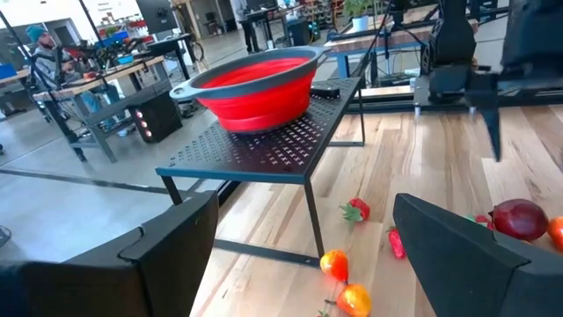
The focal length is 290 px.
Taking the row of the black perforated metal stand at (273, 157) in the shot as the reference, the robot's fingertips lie below it.
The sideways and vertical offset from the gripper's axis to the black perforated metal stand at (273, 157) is 2.3 cm to the left and 5.5 cm down.
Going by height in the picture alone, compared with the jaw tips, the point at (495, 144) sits higher.
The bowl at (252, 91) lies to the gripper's left.
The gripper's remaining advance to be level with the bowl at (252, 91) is 24.7 cm.
